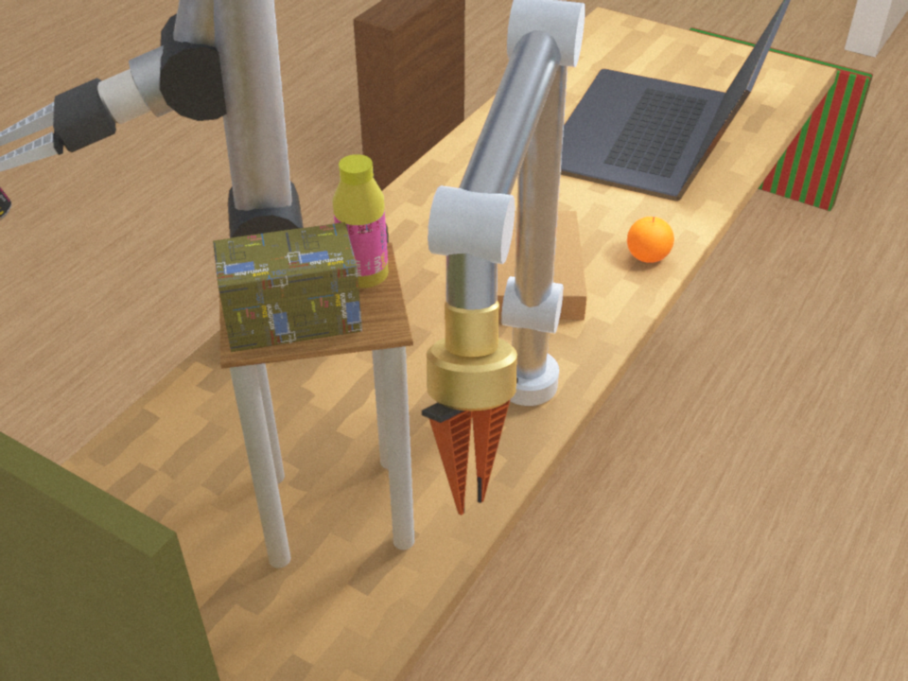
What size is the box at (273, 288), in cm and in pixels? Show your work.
Physical size ≈ 11.9 cm
Edges: (220, 296), (357, 277)
Size in the image = √((357 - 220)² + (296 - 277)²) = 138 px
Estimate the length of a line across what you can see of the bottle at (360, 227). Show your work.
Physical size ≈ 13.1 cm
Edges: (354, 154), (365, 287)
Size in the image = √((365 - 354)² + (287 - 154)²) = 133 px
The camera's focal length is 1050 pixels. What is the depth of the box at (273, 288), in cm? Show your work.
Depth = focal length × physical size / size in the image = 1050 × 11.9 / 138 = 90.5 cm
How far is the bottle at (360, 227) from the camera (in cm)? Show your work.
Depth = focal length × physical size / size in the image = 1050 × 13.1 / 133 = 103.4 cm
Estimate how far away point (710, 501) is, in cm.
227.5
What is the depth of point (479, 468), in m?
1.017
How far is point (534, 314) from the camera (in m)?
1.240
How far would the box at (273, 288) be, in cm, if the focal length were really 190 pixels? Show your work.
Depth = focal length × physical size / size in the image = 190 × 11.9 / 138 = 16.4 cm
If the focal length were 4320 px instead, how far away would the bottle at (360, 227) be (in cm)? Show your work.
Depth = focal length × physical size / size in the image = 4320 × 13.1 / 133 = 425.5 cm
